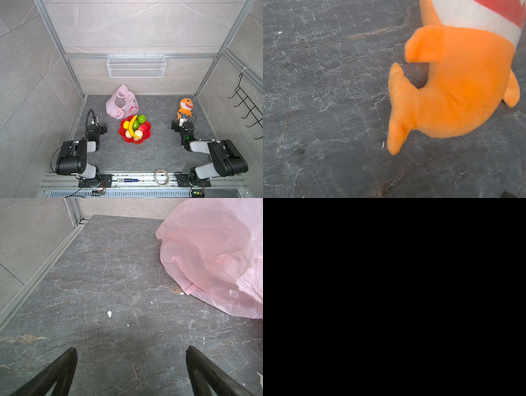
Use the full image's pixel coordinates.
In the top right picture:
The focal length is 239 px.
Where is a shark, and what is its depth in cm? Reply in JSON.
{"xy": [462, 60], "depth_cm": 20.2}
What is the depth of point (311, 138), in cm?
20.4
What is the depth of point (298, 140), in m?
0.202
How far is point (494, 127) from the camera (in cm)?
22.8
